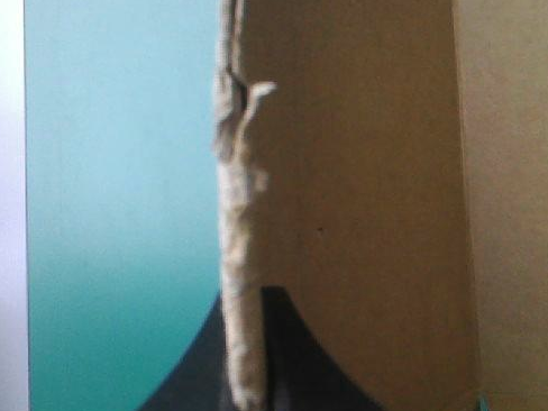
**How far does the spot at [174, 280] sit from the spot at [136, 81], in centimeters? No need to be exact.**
~18 cm.

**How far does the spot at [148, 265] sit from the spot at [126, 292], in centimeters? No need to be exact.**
~4 cm.

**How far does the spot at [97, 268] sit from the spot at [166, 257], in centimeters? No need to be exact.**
~9 cm.

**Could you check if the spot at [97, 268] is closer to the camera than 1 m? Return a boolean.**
True

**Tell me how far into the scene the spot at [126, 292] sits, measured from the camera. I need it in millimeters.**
~501 mm.

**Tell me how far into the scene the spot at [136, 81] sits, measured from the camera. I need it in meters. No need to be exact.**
~0.49 m.

